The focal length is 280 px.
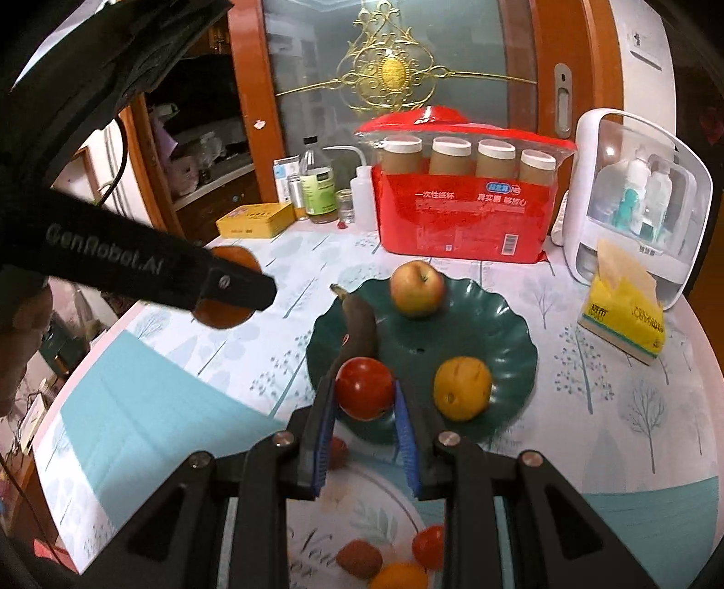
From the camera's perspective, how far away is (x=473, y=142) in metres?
0.330

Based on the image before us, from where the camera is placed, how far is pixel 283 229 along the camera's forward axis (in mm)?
617

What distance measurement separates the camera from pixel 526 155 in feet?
1.028

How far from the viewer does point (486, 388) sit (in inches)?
8.00

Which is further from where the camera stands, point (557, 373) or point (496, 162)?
point (496, 162)

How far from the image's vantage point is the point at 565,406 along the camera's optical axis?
0.212 m

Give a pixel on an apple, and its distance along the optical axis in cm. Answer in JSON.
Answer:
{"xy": [416, 289], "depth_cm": 30.3}

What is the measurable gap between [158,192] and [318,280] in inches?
43.47

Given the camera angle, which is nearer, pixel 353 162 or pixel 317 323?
pixel 317 323

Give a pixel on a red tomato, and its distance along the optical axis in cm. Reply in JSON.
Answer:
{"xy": [363, 381], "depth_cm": 11.1}

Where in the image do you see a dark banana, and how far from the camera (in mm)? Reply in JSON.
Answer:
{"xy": [361, 324], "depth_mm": 294}

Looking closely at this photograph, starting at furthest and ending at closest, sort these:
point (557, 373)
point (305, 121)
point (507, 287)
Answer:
point (305, 121)
point (507, 287)
point (557, 373)

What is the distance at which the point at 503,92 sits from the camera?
415 mm

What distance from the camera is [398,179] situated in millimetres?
366

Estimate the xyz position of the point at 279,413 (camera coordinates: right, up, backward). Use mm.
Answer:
(-82, -118, -253)

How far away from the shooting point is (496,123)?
1.526 feet

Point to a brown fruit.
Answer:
[359,558]

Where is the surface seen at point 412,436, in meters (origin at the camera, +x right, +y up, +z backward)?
(0.016, -0.044, -0.078)

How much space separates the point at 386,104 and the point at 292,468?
64.0 centimetres

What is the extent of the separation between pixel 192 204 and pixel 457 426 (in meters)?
1.507

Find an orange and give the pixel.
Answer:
[397,578]

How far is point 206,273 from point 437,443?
0.082 meters
